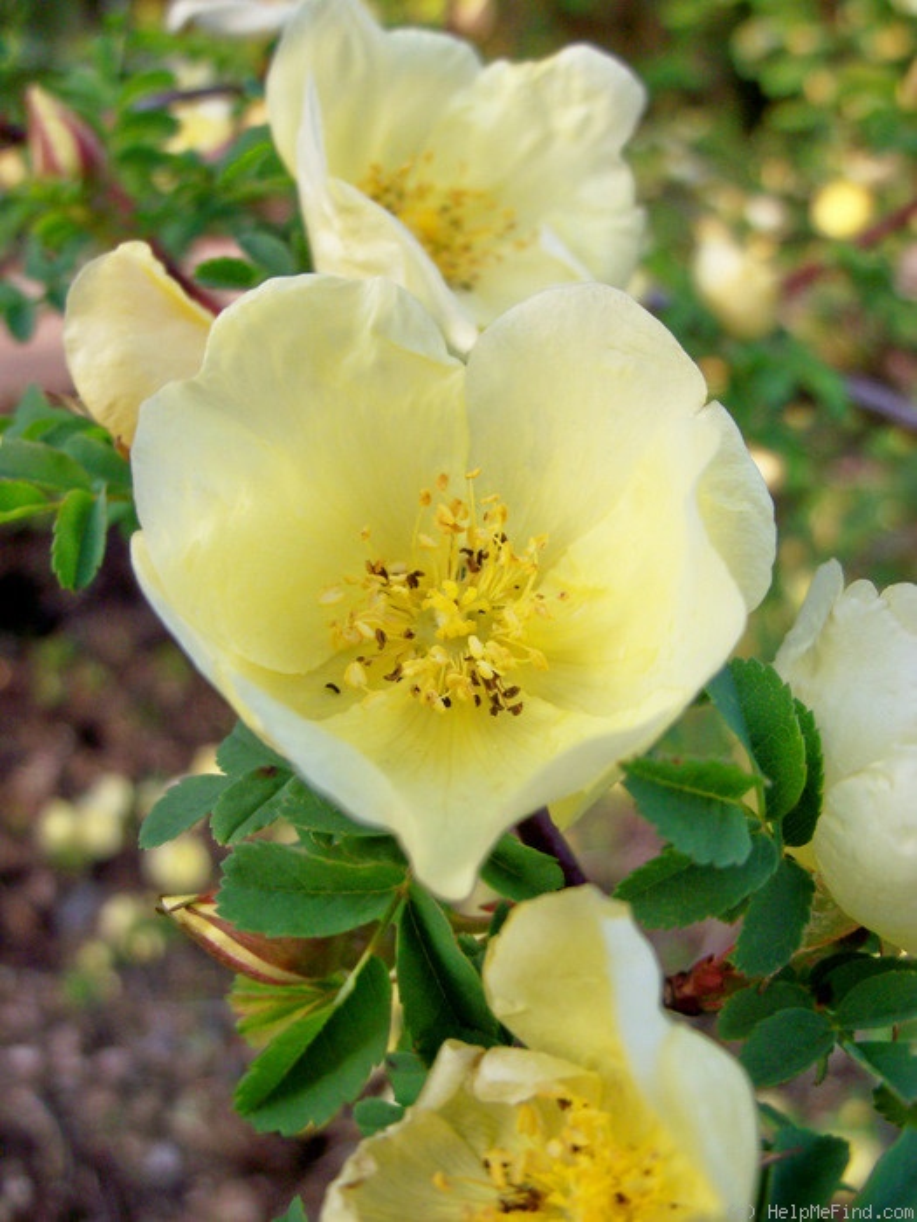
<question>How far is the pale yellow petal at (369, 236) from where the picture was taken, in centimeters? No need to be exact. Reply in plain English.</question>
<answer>Measured from the camera, the pale yellow petal at (369, 236) is 19 cm away.</answer>
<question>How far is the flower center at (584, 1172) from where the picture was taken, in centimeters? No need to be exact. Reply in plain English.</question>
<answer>Measured from the camera, the flower center at (584, 1172) is 16 cm away.</answer>
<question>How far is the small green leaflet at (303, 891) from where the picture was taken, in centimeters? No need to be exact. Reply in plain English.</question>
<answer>Measured from the camera, the small green leaflet at (303, 891) is 16 cm away.</answer>
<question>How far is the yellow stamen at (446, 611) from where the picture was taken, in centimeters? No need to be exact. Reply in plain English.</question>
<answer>Measured from the camera, the yellow stamen at (446, 611) is 19 cm away.</answer>
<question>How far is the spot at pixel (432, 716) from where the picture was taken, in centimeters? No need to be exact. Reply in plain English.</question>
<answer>Measured from the camera, the spot at pixel (432, 716) is 18 cm away.</answer>
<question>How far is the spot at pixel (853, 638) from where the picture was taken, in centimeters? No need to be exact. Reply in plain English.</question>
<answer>Measured from the camera, the spot at pixel (853, 638) is 17 cm away.</answer>
